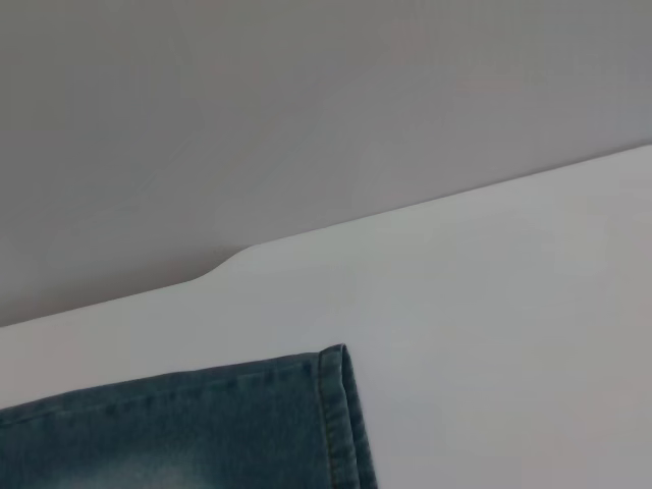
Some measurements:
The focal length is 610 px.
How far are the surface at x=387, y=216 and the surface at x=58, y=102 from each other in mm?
~258mm
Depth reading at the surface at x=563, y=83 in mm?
~437mm
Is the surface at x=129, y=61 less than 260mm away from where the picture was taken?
No
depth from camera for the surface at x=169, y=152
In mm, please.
~452mm
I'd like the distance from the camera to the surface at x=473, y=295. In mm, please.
~427mm
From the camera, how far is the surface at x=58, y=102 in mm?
~414mm
